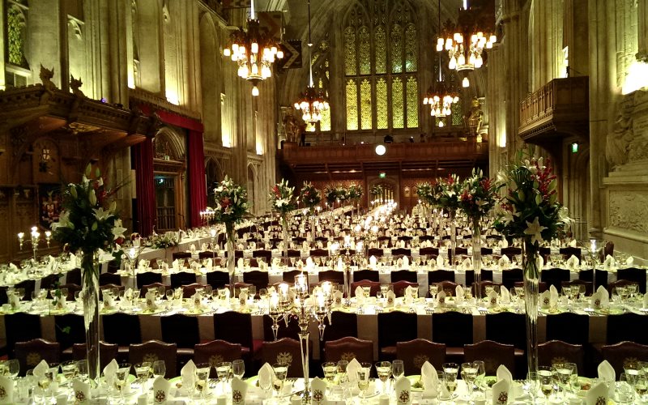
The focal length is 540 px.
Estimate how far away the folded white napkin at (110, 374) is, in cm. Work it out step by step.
Endpoints: (115, 359), (107, 385)
Actual size ≈ 20.8 cm
Size in the image = √((115 − 107)² + (385 − 359)²) = 27 px
Distance = focal length × actual size / size in the image = 540 × 20.8 / 27 = 416.0 cm
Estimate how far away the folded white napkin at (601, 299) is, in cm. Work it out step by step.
Endpoints: (600, 285), (600, 309)
Actual size ≈ 28.1 cm
Size in the image = 309 − 285 = 24 px
Distance = focal length × actual size / size in the image = 540 × 28.1 / 24 = 632.2 cm
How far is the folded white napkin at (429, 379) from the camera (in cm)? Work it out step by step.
Endpoints: (428, 361), (430, 397)
Actual size ≈ 25.9 cm
Size in the image = √((430 − 428)² + (397 − 361)²) = 36 px
Distance = focal length × actual size / size in the image = 540 × 25.9 / 36 = 388.5 cm
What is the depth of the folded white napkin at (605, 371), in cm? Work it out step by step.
Endpoints: (606, 360), (606, 381)
Actual size ≈ 15.1 cm
Size in the image = 381 − 360 = 21 px
Distance = focal length × actual size / size in the image = 540 × 15.1 / 21 = 388.3 cm
